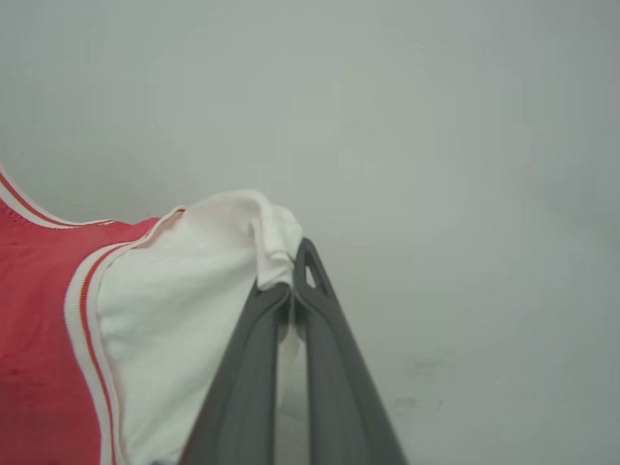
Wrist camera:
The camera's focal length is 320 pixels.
- From where this photo was taken, how far away is the spot at pixel (549,28)? No need to be exact. Answer in a sentence.
- Its depth is about 14 in.
- From where this photo was taken, how far away is the spot at pixel (510,188)? No need to be exact. Answer in a sentence.
- Its depth is about 18 in.
- From where this photo was taken, how far away is the spot at pixel (400,41)? No need to be exact. Answer in a sentence.
- Its depth is about 16 in.
- From where this photo was taken, how far away is the spot at pixel (611,338)? No need to be exact. Answer in a sentence.
- Its depth is about 21 in.
- From where this photo was taken, how far away is the spot at pixel (400,223)? No need to be exact. Answer in a sentence.
- Its depth is about 20 in.
